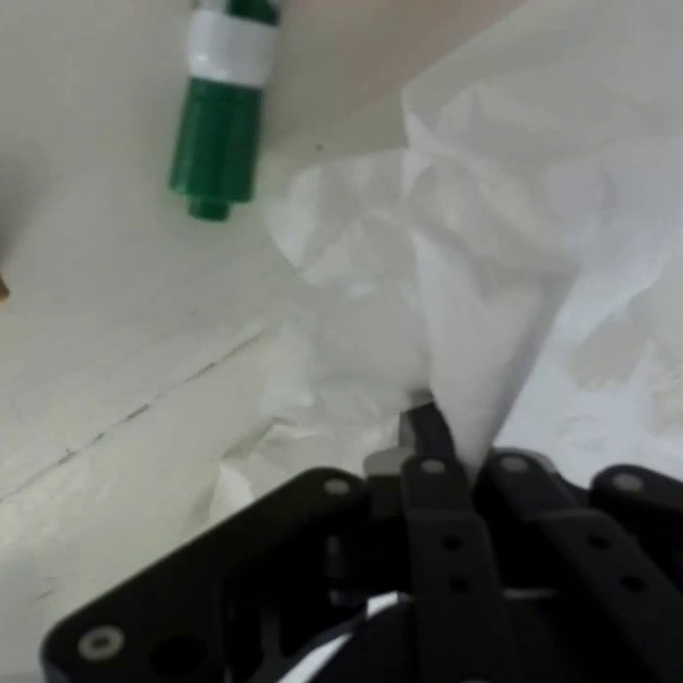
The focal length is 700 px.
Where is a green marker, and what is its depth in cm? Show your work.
Location: (234, 86)
Edge pixels: (185, 103), (260, 112)
Size in pixels = √((260 − 185)² + (112 − 103)²) = 76 px
Actual size ≈ 1.6 cm
Distance = focal length × actual size / size in pixels = 700 × 1.6 / 76 = 14.7 cm
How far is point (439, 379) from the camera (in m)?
0.148
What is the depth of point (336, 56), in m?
0.155
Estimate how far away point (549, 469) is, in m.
0.128
